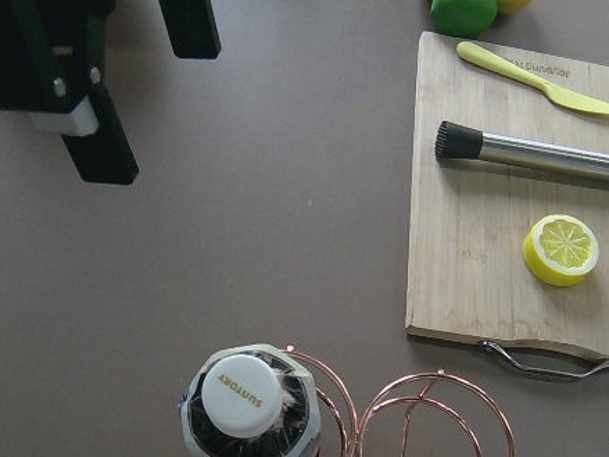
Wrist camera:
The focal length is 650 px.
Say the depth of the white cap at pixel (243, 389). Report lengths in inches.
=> 11.6in
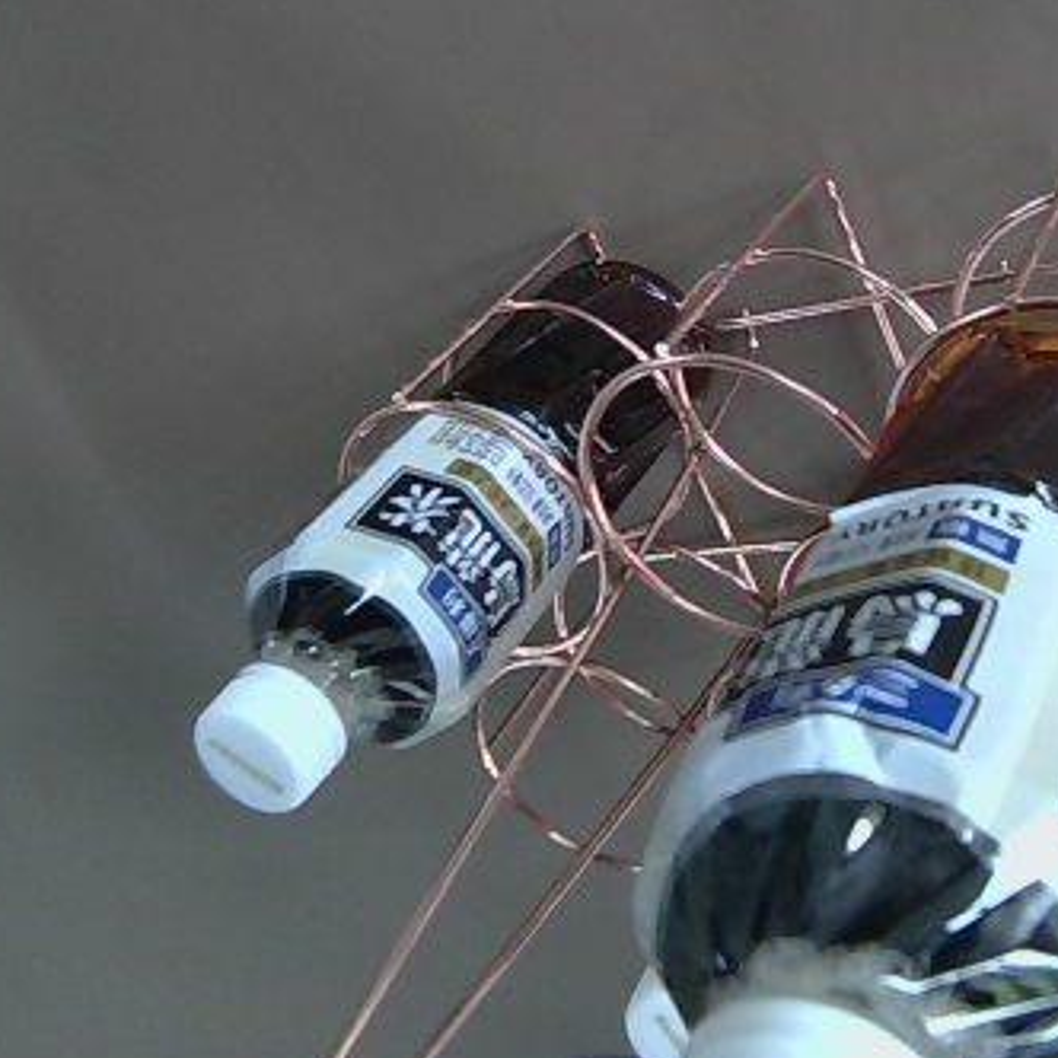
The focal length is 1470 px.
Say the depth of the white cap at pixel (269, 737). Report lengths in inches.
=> 12.4in
